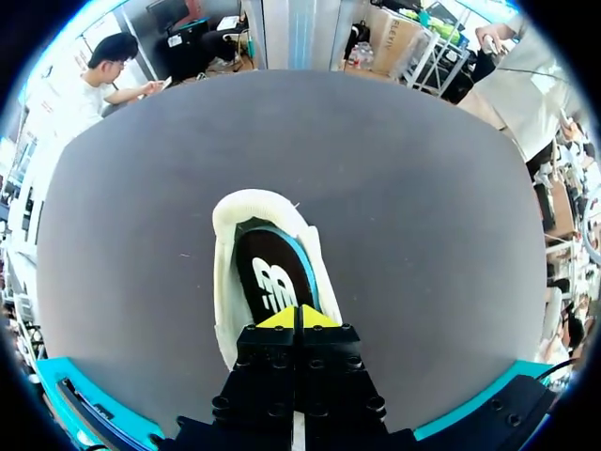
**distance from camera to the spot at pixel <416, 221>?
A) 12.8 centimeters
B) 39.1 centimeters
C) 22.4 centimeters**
C)

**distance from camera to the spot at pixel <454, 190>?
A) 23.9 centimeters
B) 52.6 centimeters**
A)

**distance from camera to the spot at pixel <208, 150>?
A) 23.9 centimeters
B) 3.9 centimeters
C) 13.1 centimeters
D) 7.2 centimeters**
A)

